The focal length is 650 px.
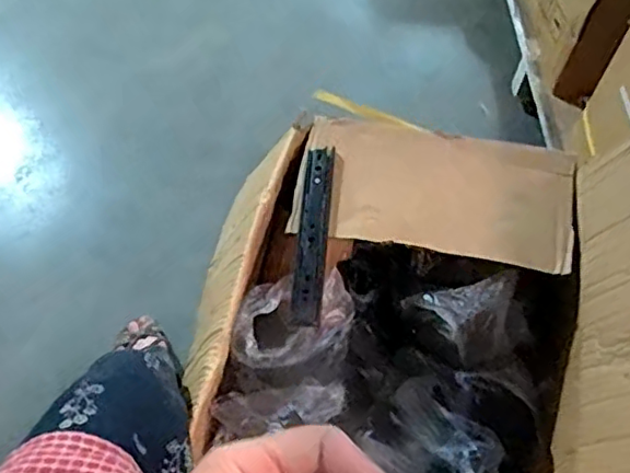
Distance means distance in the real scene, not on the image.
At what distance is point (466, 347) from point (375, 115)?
30.6 cm

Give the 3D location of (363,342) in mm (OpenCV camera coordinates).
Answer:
(58, 126, 776)

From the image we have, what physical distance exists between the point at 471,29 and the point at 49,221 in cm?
118.1

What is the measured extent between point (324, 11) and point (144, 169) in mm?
739

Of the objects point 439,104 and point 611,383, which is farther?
point 439,104

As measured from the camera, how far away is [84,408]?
0.539 meters

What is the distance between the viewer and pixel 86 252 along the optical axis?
1.249 m

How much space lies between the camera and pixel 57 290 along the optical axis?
1219 mm

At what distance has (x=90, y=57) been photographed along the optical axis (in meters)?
1.517

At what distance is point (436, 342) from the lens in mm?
768

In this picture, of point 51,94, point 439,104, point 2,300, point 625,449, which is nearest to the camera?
point 625,449

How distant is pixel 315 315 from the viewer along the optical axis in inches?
27.69

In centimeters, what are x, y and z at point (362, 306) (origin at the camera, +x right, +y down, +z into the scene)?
(5.7, 8.4, 78.2)

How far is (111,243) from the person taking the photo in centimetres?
126.0

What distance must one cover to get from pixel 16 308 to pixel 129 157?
1.208ft

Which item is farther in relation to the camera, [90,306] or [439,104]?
[439,104]

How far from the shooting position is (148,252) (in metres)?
1.263

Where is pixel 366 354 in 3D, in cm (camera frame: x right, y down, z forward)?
(6.2, 14.1, 77.5)

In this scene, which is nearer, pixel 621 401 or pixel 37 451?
pixel 37 451

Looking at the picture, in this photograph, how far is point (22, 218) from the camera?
126.2cm

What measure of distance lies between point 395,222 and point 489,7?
4.166 feet

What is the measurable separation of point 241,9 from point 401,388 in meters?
1.263

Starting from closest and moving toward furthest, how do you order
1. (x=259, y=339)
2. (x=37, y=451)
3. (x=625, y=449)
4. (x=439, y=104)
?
(x=37, y=451) < (x=625, y=449) < (x=259, y=339) < (x=439, y=104)
